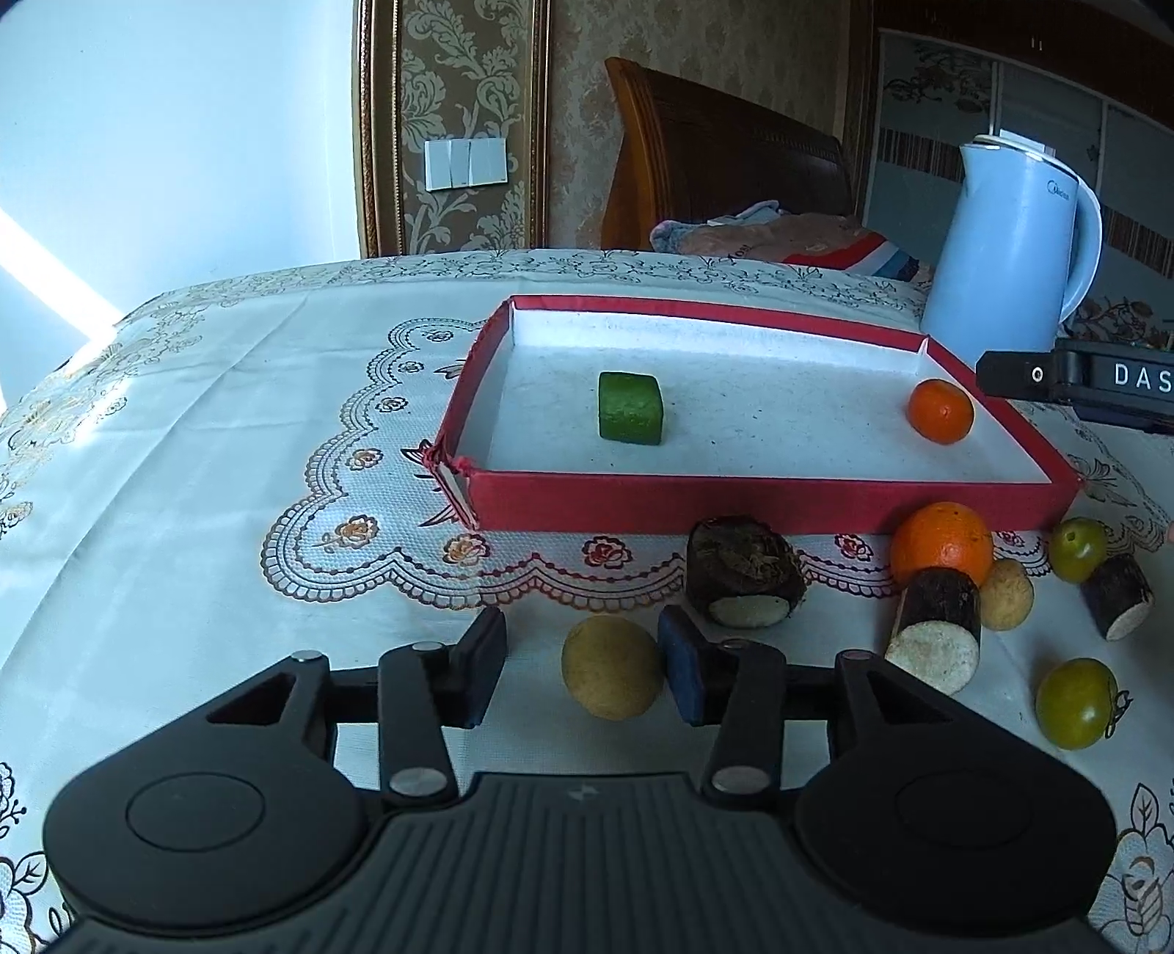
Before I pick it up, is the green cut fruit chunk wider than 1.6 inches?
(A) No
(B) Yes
A
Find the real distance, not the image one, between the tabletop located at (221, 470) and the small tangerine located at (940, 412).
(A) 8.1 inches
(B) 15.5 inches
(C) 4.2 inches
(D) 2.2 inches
B
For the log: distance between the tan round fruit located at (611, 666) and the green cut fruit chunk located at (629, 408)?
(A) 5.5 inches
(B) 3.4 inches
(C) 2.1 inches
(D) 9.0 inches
A
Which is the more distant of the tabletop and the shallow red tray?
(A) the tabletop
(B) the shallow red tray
A
